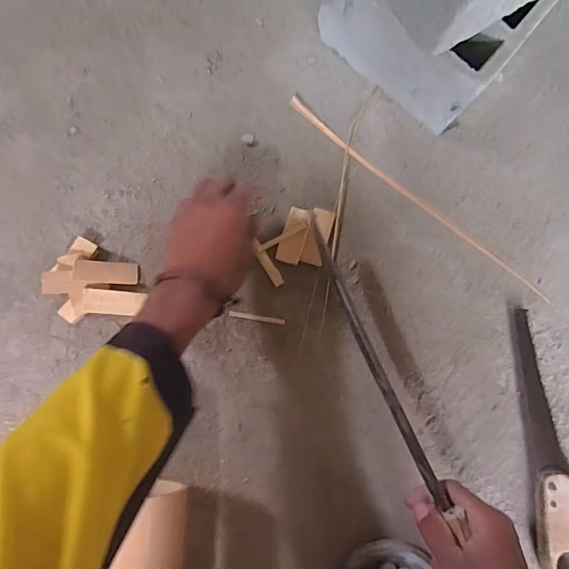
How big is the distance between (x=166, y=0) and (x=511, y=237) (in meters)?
0.509

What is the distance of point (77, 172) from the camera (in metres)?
0.478

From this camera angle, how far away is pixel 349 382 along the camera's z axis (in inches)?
18.86

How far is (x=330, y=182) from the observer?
50.9 cm

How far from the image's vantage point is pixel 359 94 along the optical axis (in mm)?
527

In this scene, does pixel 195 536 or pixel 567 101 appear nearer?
pixel 195 536

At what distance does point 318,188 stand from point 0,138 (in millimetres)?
363

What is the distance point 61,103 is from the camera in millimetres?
489

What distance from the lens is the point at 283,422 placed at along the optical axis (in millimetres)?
464

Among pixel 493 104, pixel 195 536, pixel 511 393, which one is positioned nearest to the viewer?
pixel 195 536

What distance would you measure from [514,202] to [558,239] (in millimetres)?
69

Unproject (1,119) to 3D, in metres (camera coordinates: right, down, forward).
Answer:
(-0.317, -0.185, 0.479)

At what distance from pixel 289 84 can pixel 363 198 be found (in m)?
0.167

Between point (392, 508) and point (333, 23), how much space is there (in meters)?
0.541

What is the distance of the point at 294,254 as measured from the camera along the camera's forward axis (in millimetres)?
485

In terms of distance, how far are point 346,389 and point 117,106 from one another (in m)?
0.420

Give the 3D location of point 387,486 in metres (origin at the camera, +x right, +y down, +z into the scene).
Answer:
(0.108, 0.213, 0.450)

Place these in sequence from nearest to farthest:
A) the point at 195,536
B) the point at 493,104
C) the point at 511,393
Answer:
the point at 195,536 → the point at 511,393 → the point at 493,104

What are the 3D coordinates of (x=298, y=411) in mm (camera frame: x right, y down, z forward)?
(15, 139, 468)

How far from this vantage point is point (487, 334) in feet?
1.631

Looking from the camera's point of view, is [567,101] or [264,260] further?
[567,101]

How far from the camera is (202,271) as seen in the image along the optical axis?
34.8cm
